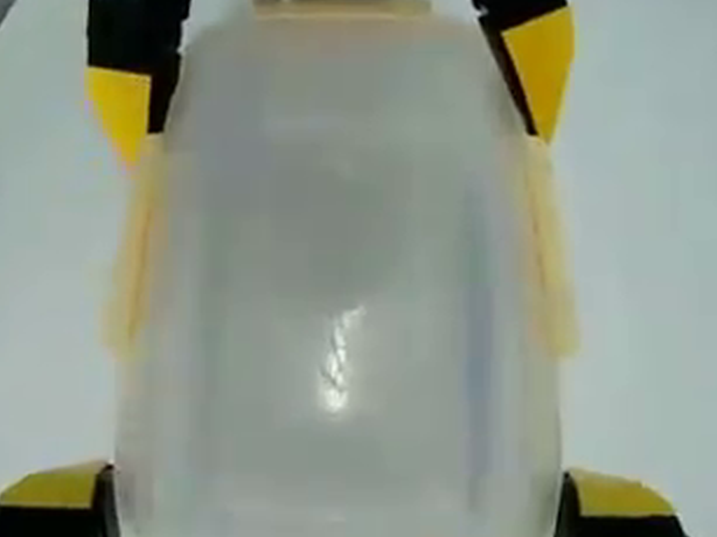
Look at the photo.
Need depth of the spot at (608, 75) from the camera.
Its depth is about 24.0 cm.
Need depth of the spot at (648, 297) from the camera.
Its depth is about 19.5 cm.
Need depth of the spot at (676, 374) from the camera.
Its depth is about 18.3 cm.
